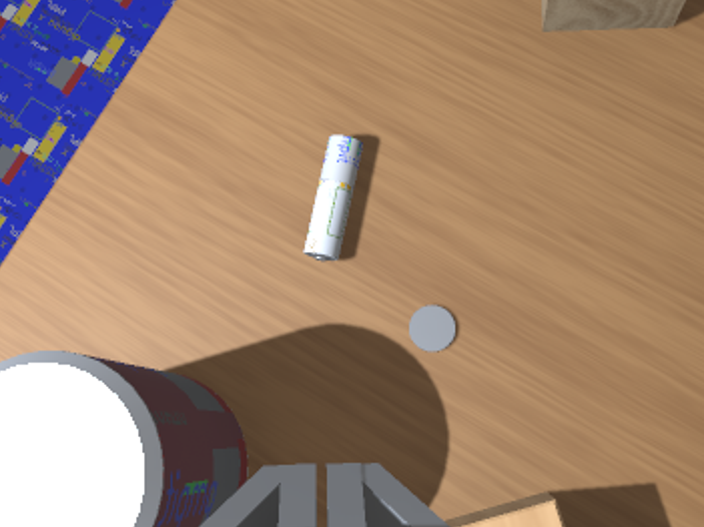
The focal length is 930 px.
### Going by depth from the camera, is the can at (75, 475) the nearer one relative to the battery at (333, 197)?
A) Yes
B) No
A

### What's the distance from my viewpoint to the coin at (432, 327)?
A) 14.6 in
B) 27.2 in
A

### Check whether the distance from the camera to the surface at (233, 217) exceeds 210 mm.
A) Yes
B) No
A

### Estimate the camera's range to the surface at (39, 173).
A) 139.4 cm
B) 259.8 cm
A

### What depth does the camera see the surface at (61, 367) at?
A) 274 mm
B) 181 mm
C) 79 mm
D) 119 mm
A

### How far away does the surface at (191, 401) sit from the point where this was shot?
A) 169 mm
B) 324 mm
B

